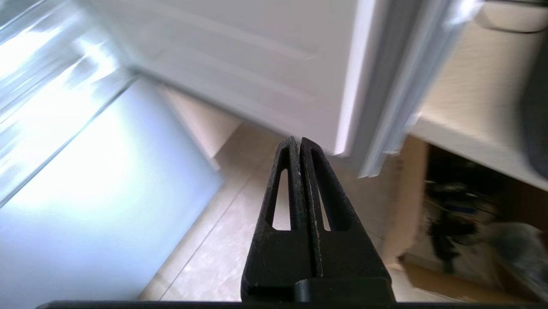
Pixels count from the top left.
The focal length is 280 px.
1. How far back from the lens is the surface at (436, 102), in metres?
about 0.355 m
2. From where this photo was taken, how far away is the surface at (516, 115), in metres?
about 0.334 m
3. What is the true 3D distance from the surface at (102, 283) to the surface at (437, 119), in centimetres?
about 94.8 cm
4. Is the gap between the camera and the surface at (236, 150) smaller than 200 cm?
yes
